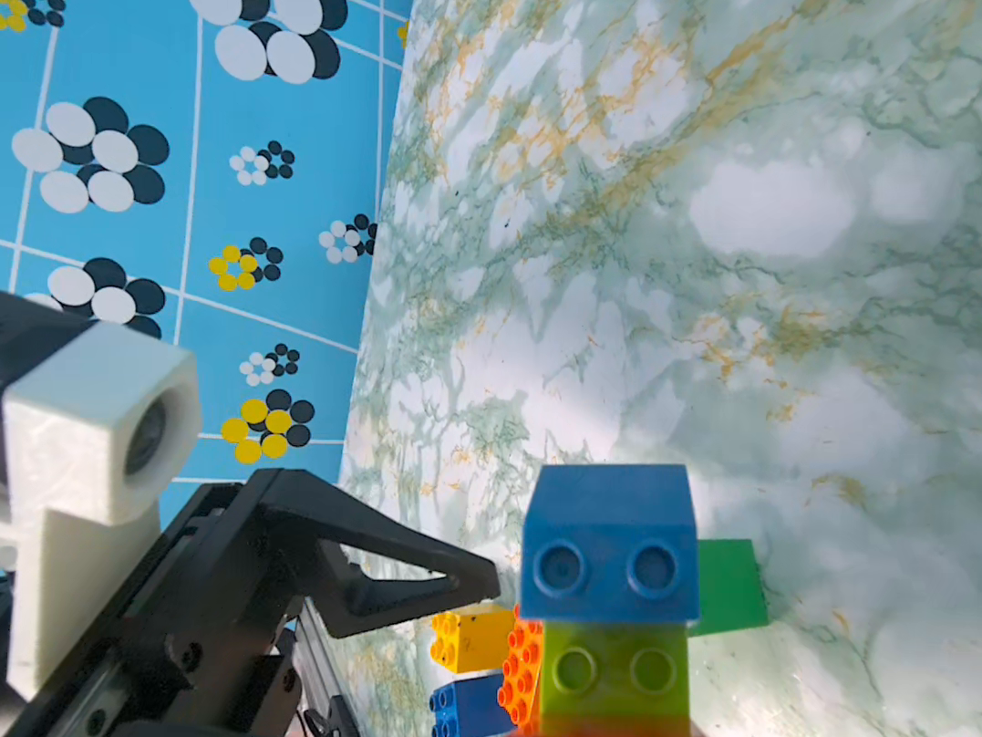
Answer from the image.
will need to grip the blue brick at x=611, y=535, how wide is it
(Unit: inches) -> I'd say 1.2 inches.
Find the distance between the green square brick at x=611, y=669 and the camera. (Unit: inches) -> Its depth is about 4.1 inches.
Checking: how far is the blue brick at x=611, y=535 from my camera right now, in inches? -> About 4.1 inches from the camera.
